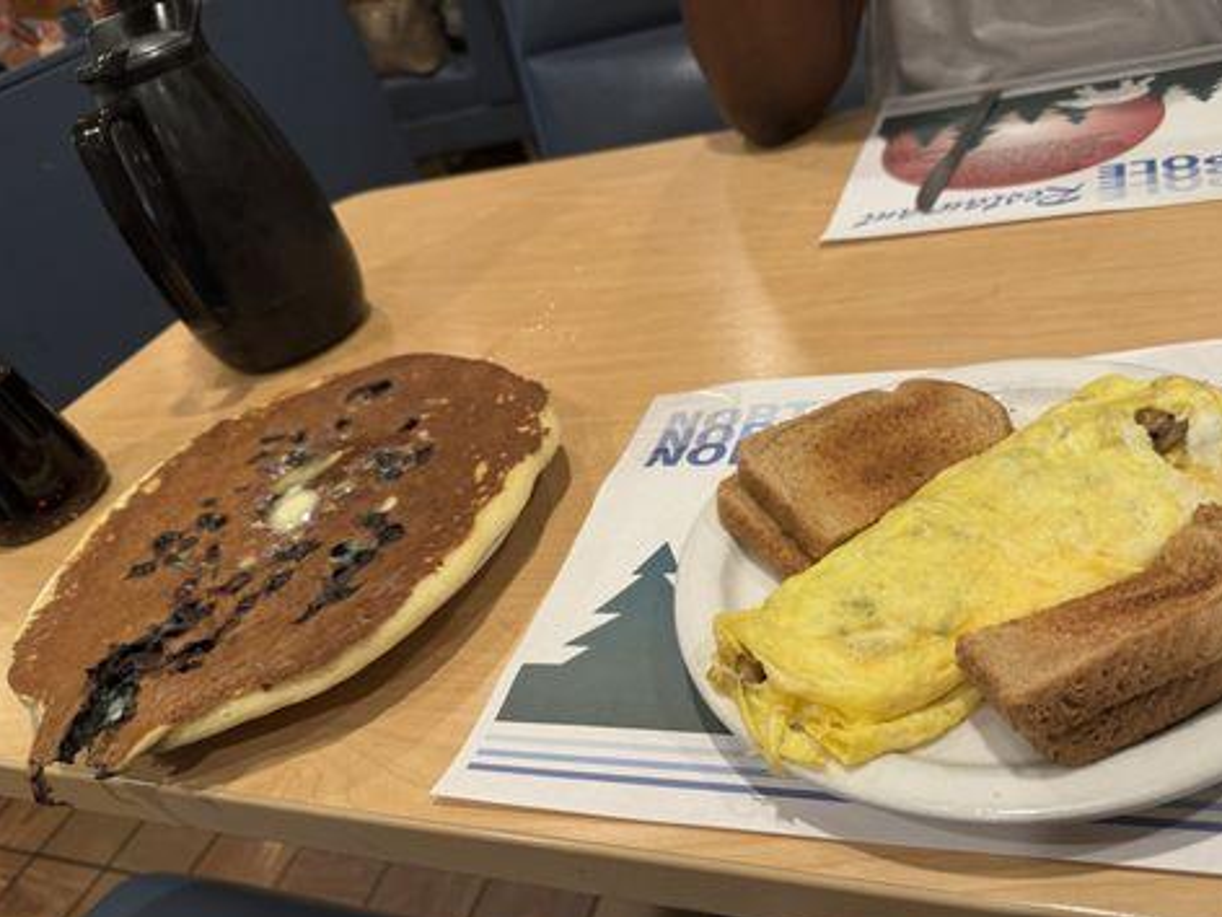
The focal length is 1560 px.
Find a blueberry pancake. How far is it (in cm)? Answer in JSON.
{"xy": [275, 558], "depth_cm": 63.2}
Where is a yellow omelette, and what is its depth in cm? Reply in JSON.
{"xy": [979, 568], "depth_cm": 48.9}
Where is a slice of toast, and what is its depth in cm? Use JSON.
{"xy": [1150, 638], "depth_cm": 44.8}
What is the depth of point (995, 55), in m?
0.926
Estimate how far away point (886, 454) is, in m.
0.564
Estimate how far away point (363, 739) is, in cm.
56.7
